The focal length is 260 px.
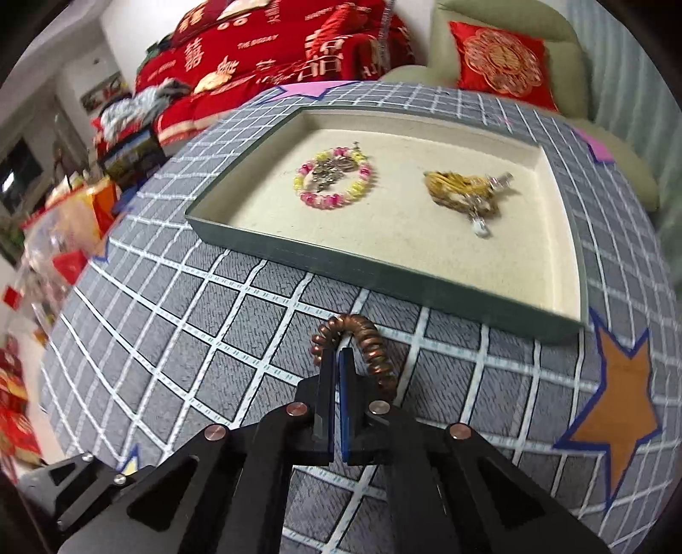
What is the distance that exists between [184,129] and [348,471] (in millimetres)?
1663

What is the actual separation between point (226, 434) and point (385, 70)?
1.03 meters

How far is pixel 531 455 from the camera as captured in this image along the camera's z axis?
0.09m

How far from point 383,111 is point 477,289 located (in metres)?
0.24

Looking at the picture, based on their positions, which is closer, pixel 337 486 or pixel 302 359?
pixel 337 486

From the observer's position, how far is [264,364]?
0.486ft

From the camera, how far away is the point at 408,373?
0.435ft

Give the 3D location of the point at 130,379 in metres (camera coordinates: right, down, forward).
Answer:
(-0.163, 0.071, 0.154)

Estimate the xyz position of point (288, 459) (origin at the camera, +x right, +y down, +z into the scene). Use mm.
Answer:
(-13, 47, 62)

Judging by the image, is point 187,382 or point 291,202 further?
point 291,202

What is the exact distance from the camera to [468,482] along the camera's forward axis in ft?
0.15

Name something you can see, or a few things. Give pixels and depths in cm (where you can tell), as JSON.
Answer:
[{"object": "pink-and-yellow bead bracelet", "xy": [333, 183]}, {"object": "orange star", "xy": [618, 409]}, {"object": "brown coiled bracelet", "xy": [368, 341]}, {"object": "grey tray", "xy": [384, 273], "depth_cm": 13.6}]

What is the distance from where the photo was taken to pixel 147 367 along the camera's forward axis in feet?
0.52

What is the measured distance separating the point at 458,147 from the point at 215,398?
317 millimetres

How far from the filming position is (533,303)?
13.7 cm

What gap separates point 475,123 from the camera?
204 mm

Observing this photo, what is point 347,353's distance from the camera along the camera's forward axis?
11.7 cm

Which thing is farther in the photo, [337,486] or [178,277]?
[178,277]
